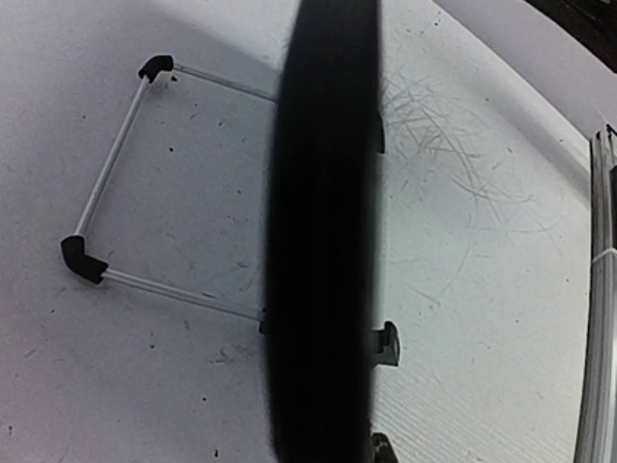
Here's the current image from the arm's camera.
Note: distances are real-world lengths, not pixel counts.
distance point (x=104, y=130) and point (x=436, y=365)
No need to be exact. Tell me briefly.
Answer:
Straight line: 24 cm.
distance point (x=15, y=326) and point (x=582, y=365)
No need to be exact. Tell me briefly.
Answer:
Straight line: 39 cm.
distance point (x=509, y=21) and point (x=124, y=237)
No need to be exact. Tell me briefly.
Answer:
Straight line: 61 cm.
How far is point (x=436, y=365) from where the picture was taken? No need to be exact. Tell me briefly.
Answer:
29 cm.
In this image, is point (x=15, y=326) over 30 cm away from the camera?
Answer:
no
